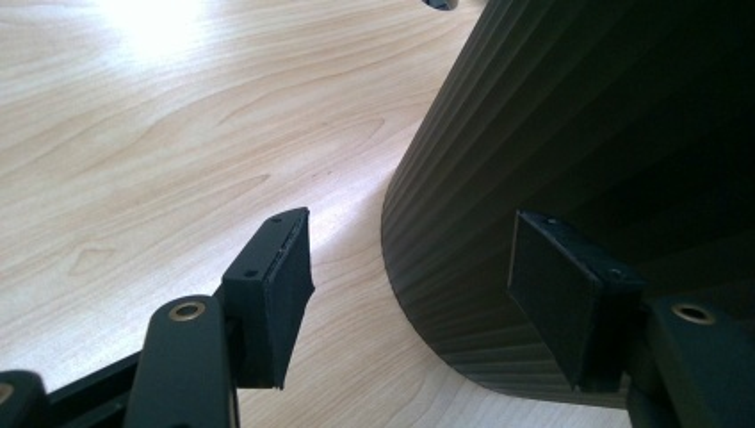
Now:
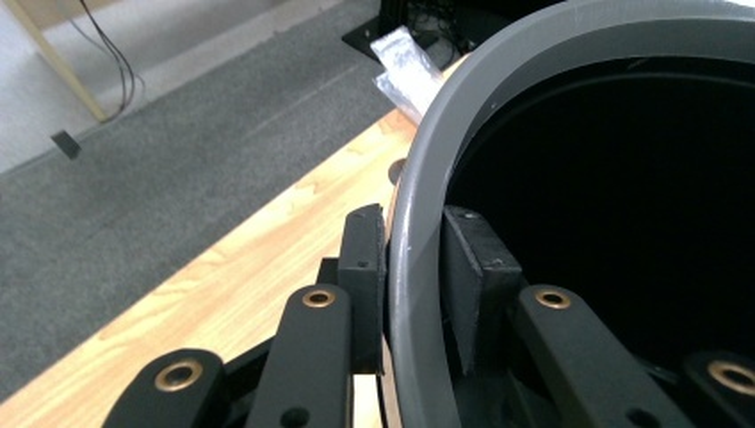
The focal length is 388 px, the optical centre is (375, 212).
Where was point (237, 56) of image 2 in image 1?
out of view
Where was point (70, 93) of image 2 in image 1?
out of view
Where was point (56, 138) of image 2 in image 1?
out of view
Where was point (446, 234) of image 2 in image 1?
on the gripper
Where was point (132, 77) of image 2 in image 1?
out of view
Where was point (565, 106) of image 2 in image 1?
out of view
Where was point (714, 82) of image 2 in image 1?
out of view
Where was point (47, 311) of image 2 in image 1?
out of view
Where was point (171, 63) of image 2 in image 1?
out of view
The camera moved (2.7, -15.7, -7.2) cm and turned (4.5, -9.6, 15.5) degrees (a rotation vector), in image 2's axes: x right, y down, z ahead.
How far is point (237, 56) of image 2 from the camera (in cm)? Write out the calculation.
In image 1: out of view, so can't triangulate
Depth: about 156.0 cm
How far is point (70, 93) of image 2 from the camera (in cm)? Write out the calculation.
In image 1: out of view, so can't triangulate
Depth: about 143.4 cm
